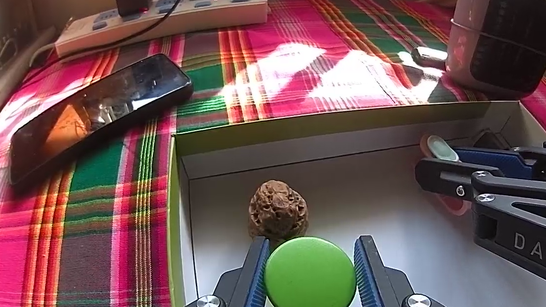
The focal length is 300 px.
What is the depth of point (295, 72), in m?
0.237
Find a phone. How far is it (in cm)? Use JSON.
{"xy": [149, 86], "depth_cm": 19.9}
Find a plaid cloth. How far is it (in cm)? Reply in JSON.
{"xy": [79, 280], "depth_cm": 11.3}
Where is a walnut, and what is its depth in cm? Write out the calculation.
Location: (277, 207)
Endpoints: (248, 210), (307, 211)
Apparent size = sqrt((307 - 248)**2 + (211 - 210)**2) = 59 px
Physical size ~ 2.6 cm
Distance = focal length * physical size / apparent size = 300 * 2.6 / 59 = 13.2 cm
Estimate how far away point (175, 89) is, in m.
0.197
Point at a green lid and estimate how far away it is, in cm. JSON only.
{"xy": [310, 276], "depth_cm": 10.1}
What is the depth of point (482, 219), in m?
0.094
